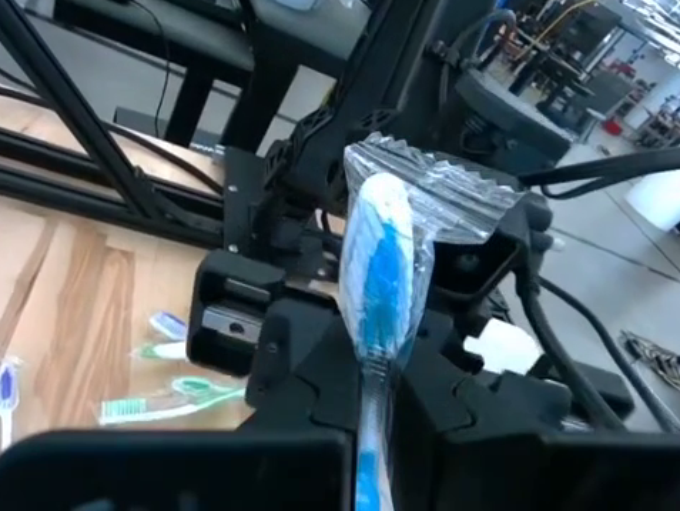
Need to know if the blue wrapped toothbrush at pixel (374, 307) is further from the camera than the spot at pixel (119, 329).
No.

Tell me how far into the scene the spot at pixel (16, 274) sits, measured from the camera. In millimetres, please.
366mm.

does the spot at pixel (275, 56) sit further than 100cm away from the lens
No.

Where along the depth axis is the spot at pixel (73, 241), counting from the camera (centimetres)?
41.6cm.

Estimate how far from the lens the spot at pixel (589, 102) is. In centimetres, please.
484.4cm.

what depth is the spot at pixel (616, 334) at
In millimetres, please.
3081mm.

